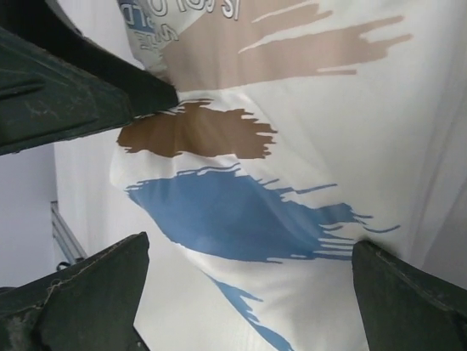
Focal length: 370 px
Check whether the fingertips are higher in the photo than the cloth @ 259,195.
No.

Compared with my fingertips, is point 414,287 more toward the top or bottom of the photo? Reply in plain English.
Point 414,287 is nearer the bottom of the photo than the fingertips.

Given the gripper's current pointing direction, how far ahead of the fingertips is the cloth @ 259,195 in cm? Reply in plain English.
2.5 centimetres.

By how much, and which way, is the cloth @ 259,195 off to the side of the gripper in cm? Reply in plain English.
Looks like 0.4 centimetres to the right.

